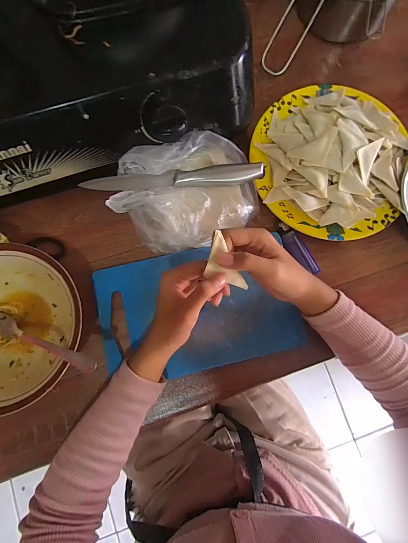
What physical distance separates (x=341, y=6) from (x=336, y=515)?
2.334 ft

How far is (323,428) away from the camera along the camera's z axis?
1080mm

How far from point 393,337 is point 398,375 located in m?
0.040

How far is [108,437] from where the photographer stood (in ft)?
0.918

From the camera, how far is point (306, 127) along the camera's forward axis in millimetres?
362

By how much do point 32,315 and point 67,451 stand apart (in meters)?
0.157

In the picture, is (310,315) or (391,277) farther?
(391,277)

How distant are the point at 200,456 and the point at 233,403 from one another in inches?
3.51

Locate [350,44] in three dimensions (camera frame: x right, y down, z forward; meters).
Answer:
(0.224, -0.347, 0.427)

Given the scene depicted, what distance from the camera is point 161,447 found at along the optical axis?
0.407 metres

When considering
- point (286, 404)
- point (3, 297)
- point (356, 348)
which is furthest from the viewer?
point (286, 404)

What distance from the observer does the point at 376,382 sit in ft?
1.044

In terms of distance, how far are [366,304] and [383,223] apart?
0.107 metres

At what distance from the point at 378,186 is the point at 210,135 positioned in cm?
22.6

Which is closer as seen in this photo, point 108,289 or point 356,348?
point 356,348

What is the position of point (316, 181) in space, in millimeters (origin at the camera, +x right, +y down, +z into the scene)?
(139, -112, 346)

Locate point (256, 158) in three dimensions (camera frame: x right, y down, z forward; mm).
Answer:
(70, -151, 373)

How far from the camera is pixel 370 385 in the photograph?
1.074ft

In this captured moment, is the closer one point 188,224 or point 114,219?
point 188,224

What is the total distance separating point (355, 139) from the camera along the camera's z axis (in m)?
0.345

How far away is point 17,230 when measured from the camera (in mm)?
363

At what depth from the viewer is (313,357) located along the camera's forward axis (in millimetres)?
348

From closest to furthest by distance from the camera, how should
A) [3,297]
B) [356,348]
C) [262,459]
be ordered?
[356,348] → [3,297] → [262,459]
